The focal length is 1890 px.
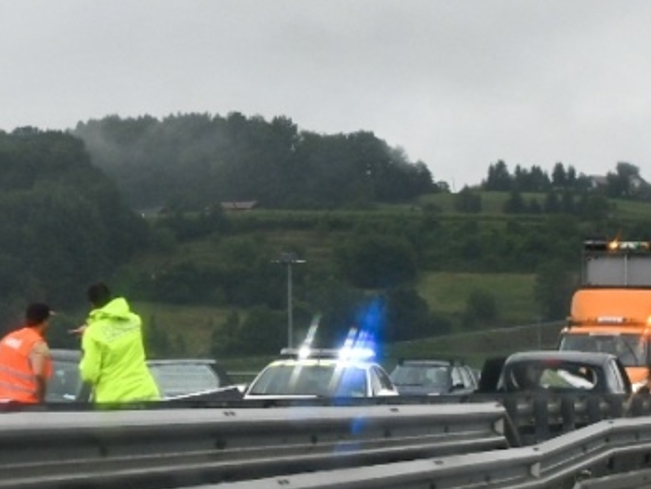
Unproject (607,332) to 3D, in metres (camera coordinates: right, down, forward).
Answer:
(4.79, 1.50, 32.05)

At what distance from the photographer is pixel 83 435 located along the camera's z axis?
23.8 ft

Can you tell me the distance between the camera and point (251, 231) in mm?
46104

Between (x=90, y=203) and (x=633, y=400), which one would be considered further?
(x=90, y=203)

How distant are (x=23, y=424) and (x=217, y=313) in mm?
30386

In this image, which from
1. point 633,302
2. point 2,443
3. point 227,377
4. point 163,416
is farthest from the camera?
point 633,302

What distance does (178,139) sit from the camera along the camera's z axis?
44.9 m

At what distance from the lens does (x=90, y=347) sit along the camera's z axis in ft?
43.8

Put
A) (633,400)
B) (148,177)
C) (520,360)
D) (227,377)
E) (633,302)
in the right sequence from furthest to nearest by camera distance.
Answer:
(148,177) → (633,302) → (227,377) → (520,360) → (633,400)

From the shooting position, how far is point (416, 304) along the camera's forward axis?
40743 millimetres

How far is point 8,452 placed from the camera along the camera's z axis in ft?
22.2

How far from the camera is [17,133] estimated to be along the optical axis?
34461 mm

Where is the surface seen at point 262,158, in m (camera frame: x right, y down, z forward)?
(-1.68, -2.31, 50.74)

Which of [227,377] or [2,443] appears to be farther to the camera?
[227,377]

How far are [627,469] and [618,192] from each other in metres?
42.1

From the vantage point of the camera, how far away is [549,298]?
42150 mm

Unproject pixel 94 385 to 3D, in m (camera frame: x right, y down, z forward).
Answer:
(-1.64, 1.00, 13.40)

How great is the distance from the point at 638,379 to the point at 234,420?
2262 cm

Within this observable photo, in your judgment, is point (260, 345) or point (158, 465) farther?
point (260, 345)

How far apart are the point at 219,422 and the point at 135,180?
107 feet

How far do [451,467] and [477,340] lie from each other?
3055 cm

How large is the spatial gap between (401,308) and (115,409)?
105 ft

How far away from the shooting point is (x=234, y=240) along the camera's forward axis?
43.7 metres
